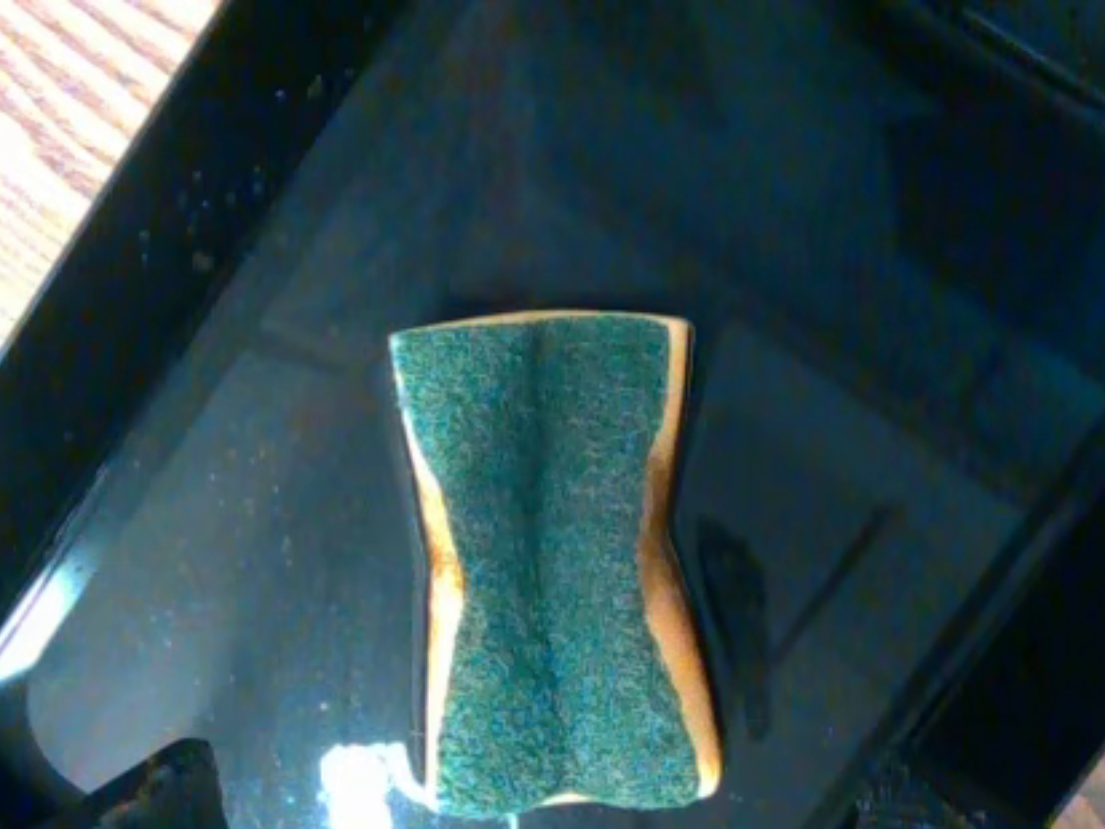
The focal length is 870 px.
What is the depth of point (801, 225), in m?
0.178
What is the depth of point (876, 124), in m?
0.176
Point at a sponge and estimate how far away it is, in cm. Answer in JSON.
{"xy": [557, 562], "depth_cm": 15.3}
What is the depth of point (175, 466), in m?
0.189
